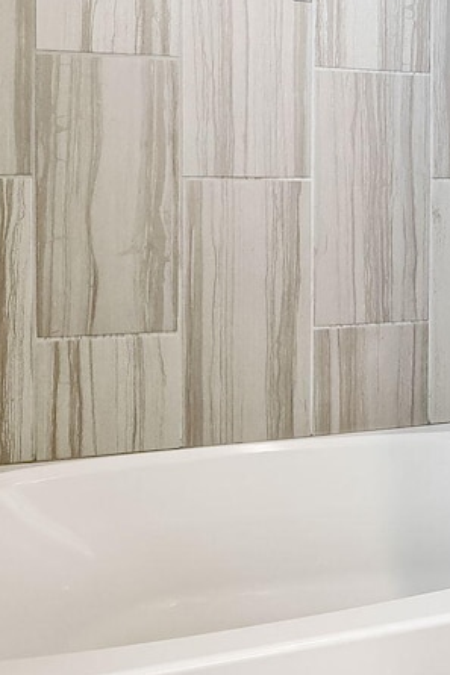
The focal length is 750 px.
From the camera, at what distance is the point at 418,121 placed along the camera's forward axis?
177cm

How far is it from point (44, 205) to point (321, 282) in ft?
2.17

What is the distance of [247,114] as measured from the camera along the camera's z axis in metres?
1.67

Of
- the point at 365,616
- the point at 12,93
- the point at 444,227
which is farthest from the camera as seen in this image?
the point at 444,227

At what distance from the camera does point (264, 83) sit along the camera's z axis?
1665mm

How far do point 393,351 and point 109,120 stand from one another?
881 mm

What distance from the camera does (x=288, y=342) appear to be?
180 centimetres

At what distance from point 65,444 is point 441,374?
0.93 meters

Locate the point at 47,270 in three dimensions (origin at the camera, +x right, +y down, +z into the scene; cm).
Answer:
(-38, -15, 164)

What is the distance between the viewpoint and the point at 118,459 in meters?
1.69

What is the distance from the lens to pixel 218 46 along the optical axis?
5.34ft

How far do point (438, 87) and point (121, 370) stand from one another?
102 centimetres

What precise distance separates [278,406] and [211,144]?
0.64m

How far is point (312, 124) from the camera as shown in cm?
171

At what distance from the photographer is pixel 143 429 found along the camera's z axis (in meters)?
1.75

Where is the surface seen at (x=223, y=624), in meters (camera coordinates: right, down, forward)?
(0.00, 0.60, 1.72)

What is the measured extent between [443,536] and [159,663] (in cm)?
99

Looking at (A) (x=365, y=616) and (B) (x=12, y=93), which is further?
(B) (x=12, y=93)

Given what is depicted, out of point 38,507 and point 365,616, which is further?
point 38,507

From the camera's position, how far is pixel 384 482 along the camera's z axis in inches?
70.9

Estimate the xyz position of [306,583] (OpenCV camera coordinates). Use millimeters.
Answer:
(189, 547, 1794)

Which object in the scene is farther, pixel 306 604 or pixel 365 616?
pixel 306 604

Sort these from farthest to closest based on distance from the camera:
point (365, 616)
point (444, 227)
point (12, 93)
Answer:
point (444, 227) → point (12, 93) → point (365, 616)
